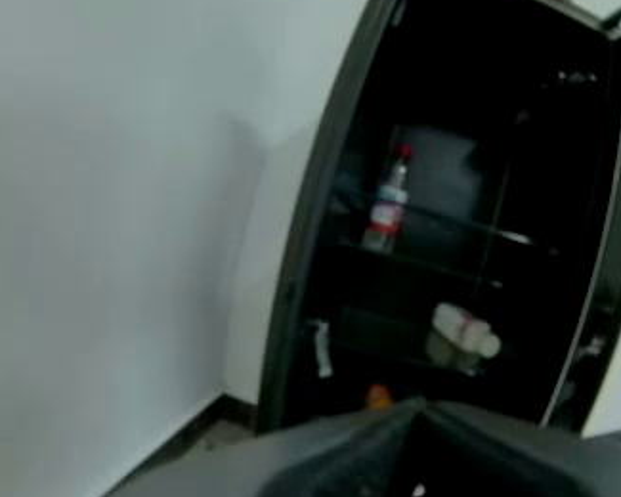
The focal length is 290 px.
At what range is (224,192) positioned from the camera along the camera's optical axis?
655 mm

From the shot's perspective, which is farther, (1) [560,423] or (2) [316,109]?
(2) [316,109]

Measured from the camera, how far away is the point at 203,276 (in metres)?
0.655

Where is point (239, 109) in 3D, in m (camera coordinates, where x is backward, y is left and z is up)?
(-0.615, 0.162, 0.291)

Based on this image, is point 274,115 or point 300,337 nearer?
point 300,337

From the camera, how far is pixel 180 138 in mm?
502

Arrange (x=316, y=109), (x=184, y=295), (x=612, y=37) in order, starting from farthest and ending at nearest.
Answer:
(x=316, y=109) > (x=184, y=295) > (x=612, y=37)

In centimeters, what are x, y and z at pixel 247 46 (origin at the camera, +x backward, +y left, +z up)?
(-55.7, 15.3, 40.8)

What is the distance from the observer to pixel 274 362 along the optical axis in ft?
1.150

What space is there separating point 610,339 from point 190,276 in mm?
714

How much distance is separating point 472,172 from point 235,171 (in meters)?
0.527

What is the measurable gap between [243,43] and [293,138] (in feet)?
0.832

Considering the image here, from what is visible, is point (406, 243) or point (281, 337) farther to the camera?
point (406, 243)

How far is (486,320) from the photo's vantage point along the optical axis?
477 mm

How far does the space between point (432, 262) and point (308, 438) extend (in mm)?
566

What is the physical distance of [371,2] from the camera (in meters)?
0.307

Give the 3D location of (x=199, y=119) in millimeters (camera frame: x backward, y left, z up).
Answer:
(-527, 211, 230)

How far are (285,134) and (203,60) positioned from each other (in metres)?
0.294

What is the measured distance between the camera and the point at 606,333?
0.660ft

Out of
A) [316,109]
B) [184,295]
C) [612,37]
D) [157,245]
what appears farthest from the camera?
[316,109]

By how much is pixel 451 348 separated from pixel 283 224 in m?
0.488

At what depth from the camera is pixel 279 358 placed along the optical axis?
0.348 metres

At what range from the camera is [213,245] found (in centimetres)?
66.7
